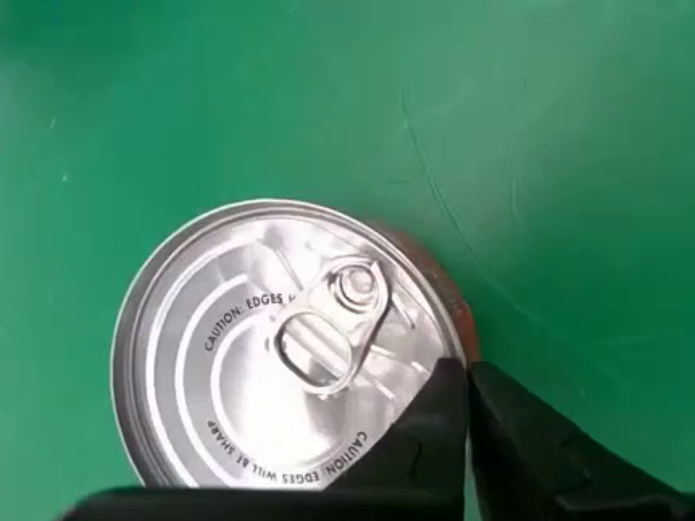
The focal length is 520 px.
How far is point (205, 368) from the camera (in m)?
0.132
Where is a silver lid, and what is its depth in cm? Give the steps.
Location: (286, 331)
Endpoints: (139, 472), (380, 234)
Span in pixels = sqrt((380 - 139)**2 + (472 - 234)**2) = 339 px
True span ~ 8.7 cm
Distance from the camera = focal length * true span / span in pixels = 520 * 8.7 / 339 = 13.3 cm
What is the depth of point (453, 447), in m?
0.069
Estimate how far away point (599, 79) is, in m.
0.119
